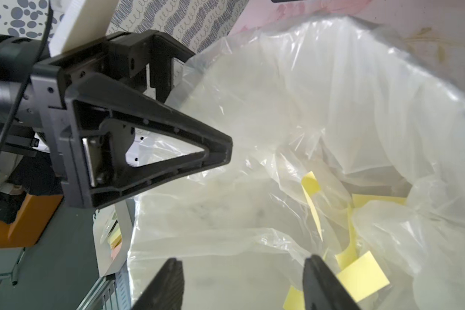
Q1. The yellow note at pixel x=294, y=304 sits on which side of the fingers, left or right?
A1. The yellow note at pixel x=294, y=304? right.

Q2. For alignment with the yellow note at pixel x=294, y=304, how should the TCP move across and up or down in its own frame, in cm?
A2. You'd move 4.4 cm right and 12.6 cm down.

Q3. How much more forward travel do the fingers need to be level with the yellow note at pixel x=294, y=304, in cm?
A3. Around 6.3 cm forward.

